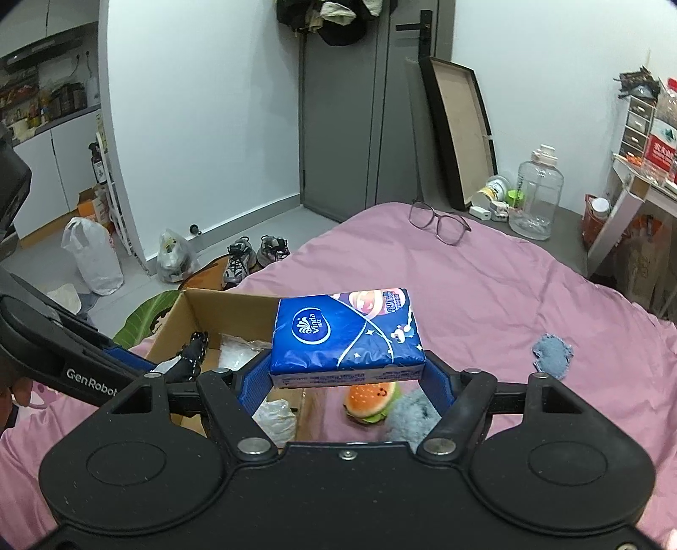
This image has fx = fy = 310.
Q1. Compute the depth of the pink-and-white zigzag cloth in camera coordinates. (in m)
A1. I can't find the pink-and-white zigzag cloth in this picture.

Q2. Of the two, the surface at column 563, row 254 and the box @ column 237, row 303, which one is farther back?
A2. the surface at column 563, row 254

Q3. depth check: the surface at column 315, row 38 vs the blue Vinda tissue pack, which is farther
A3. the surface at column 315, row 38

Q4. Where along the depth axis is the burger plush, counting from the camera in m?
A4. 0.29m

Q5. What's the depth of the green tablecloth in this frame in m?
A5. I can't answer that: there isn't a green tablecloth in the photo.

